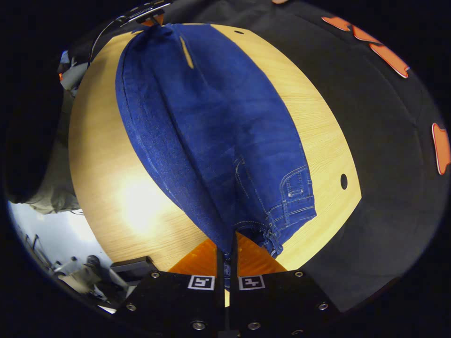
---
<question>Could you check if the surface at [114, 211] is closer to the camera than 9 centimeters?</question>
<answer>No</answer>
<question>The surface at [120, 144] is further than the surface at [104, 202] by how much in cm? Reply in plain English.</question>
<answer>Close to 2.4 centimeters.</answer>
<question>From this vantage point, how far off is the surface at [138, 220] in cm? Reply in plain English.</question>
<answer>It's 17.3 centimeters away.</answer>
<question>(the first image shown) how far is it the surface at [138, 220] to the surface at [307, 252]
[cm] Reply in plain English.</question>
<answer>About 34.3 centimeters, straight-line.</answer>
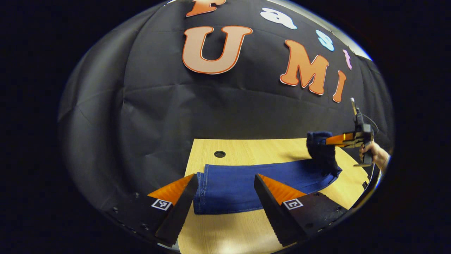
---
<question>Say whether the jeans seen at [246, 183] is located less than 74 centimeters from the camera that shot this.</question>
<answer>Yes</answer>
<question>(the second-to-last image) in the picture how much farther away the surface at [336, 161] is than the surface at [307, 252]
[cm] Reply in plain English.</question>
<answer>Estimated 10.5 centimeters.</answer>
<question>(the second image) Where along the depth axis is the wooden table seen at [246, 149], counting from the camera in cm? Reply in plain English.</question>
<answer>58.8 centimeters from the camera.</answer>
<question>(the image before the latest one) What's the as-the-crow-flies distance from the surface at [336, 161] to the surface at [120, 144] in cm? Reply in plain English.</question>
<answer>About 51.9 centimeters apart.</answer>
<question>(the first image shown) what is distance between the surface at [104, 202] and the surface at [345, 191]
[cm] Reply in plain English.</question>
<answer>It comes to 58.7 centimeters.</answer>
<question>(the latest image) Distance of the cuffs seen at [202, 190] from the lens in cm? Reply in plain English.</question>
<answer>That's 31.0 centimeters.</answer>
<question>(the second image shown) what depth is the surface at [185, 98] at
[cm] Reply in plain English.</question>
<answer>50.6 centimeters or so.</answer>
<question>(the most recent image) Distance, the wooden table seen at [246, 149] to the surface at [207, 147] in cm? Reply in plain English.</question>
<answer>Straight line: 21.0 centimeters.</answer>
